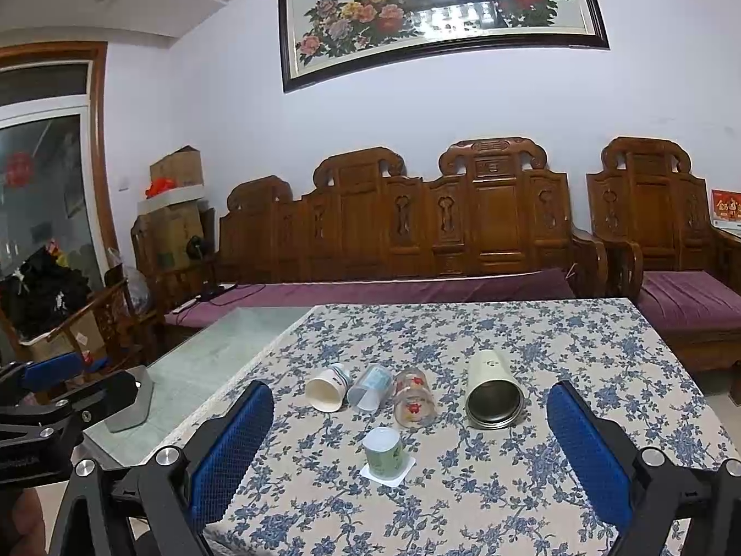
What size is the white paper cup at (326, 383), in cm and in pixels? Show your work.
True size ≈ 7.1 cm
Endpoints: (318, 372), (341, 405)
Apparent size = √((341 - 318)² + (405 - 372)²) = 40 px
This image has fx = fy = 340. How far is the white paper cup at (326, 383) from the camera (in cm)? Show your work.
Distance = focal length × true size / apparent size = 340 × 7.1 / 40 = 60.4 cm
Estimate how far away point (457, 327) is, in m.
0.838
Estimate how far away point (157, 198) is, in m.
1.677
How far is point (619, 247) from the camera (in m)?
0.966
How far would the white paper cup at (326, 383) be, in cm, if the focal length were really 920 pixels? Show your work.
Distance = focal length × true size / apparent size = 920 × 7.1 / 40 = 163.3 cm
